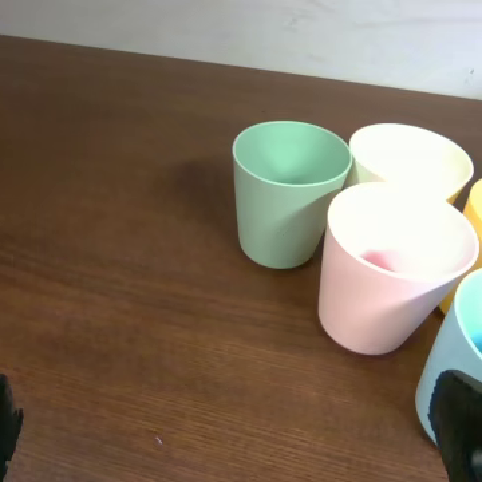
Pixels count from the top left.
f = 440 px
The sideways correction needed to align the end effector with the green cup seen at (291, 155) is 44 mm to the right.
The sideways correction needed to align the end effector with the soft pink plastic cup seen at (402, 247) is 108 mm to the right.
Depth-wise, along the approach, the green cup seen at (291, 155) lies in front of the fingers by 236 mm.
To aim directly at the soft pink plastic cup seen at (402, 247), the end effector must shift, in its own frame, down.
